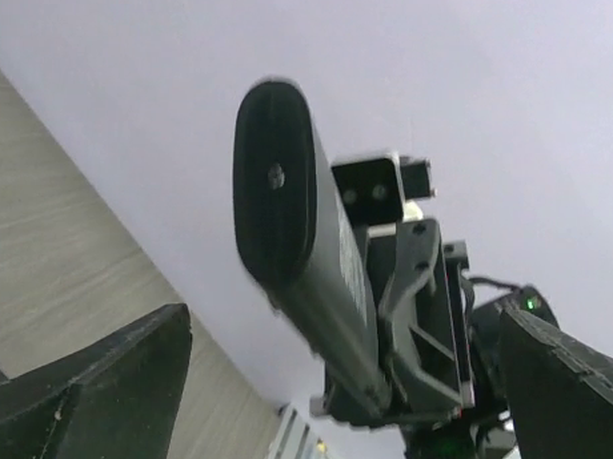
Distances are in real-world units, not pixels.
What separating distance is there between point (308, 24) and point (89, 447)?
2.260 ft

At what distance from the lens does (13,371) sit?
19.02 inches

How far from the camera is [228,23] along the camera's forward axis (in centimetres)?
73.3

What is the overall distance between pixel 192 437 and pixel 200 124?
1.259 feet

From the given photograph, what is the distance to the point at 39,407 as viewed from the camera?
0.280 ft

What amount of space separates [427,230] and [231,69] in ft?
1.700

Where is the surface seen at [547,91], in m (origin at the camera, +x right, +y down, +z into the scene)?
(0.298, -0.172, 0.695)

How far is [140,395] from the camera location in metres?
0.118

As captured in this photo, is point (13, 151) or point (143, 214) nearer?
point (13, 151)

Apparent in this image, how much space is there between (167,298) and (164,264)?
0.203 ft

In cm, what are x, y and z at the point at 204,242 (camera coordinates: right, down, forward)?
(-13.4, 1.8, 78.2)

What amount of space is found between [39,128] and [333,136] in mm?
368

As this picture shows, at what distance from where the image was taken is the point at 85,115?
0.774 metres

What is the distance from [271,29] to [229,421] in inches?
18.91

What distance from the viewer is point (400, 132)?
73.0 centimetres

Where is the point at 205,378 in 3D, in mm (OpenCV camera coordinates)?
(-120, 181, 702)

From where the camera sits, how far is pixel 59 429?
8.7 centimetres

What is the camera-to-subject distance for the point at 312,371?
80.1 centimetres

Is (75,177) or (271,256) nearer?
(271,256)

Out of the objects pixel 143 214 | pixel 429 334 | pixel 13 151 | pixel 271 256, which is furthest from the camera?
pixel 143 214

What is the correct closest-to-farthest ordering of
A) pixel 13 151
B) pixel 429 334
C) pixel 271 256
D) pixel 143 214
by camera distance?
pixel 271 256
pixel 429 334
pixel 13 151
pixel 143 214

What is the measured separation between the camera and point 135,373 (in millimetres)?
115
